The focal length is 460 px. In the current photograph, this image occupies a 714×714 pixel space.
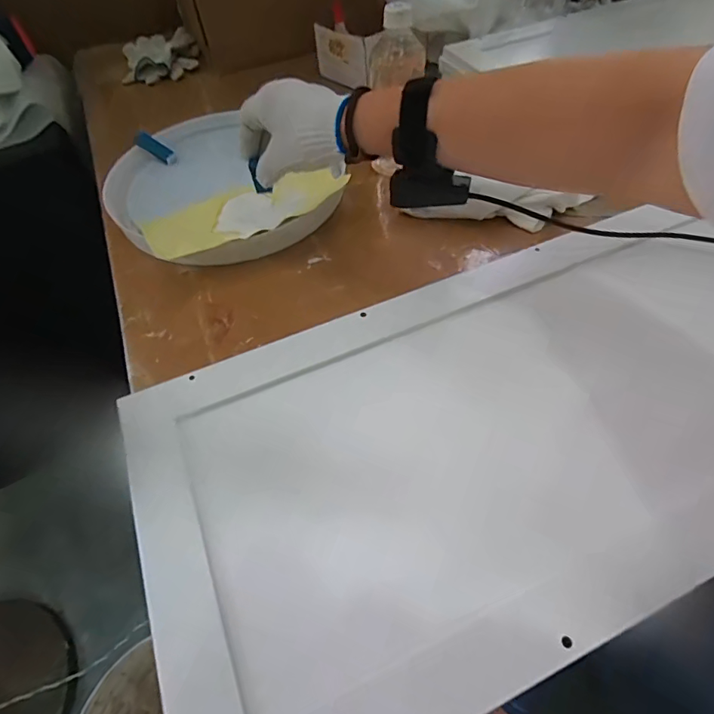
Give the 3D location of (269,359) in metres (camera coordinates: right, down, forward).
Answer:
(-0.076, 0.002, 0.402)

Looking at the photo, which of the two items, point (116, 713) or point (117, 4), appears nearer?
point (116, 713)

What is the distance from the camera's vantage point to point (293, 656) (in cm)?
26.7

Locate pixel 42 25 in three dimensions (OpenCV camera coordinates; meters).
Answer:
(-0.723, -0.763, 1.069)

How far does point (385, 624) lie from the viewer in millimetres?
295

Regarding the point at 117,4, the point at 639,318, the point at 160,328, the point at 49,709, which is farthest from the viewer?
the point at 117,4

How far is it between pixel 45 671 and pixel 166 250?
97.8 centimetres

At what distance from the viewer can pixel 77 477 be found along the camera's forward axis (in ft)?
4.376

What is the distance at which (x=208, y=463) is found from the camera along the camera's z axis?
349 millimetres

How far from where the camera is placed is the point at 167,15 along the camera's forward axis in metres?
1.081

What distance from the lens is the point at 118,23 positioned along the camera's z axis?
43.09 inches

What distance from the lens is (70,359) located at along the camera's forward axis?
85.5cm

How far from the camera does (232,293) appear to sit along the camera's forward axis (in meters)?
0.502

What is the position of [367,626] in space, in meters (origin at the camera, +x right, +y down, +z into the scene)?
(0.006, 0.169, 0.292)

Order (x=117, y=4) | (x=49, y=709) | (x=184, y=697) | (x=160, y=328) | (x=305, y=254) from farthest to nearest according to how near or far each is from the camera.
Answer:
(x=117, y=4) > (x=49, y=709) > (x=305, y=254) > (x=160, y=328) > (x=184, y=697)

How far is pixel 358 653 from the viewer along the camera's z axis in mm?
277

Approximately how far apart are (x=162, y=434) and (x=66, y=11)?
3.974 feet

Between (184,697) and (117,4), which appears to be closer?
(184,697)

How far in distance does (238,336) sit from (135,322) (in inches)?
4.51

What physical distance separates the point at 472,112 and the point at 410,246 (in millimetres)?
207

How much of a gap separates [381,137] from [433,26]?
1.767 feet

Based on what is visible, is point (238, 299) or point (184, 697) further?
point (238, 299)

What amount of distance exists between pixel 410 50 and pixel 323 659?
1.941 ft
